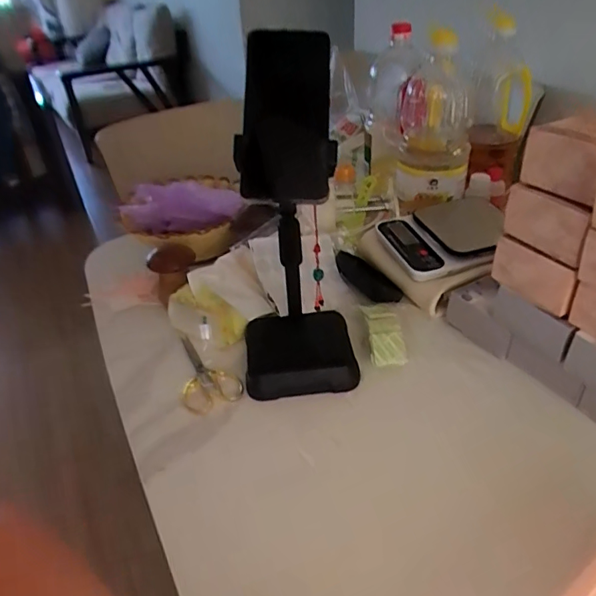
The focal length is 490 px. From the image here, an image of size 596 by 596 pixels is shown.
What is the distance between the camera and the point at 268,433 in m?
0.513

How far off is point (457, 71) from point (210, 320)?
0.485 meters

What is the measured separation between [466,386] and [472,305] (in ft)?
0.333

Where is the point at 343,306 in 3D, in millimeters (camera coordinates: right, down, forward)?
(61, 11, 663)

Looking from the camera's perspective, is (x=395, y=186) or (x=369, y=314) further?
(x=395, y=186)

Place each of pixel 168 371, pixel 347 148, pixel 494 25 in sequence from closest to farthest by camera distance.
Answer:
pixel 168 371, pixel 494 25, pixel 347 148

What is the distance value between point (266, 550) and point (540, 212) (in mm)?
428

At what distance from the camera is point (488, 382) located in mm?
514

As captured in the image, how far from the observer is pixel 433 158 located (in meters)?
0.707

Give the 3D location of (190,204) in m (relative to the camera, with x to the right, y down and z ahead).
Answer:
(-0.162, -0.142, 0.740)

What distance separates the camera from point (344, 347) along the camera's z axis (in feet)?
1.811

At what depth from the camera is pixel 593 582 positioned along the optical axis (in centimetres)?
31.0

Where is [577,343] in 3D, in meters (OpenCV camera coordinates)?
(0.258, 0.042, 0.452)

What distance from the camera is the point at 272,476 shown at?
50.9 cm

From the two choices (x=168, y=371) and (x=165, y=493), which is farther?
(x=168, y=371)

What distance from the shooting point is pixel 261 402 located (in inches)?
20.72

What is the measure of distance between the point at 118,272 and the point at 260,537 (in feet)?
1.456

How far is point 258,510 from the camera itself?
1.670 ft

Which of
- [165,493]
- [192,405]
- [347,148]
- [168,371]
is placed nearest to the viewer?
[165,493]

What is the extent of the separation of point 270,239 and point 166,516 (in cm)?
33.1

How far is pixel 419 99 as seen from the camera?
0.699 m

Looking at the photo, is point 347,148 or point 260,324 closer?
point 260,324
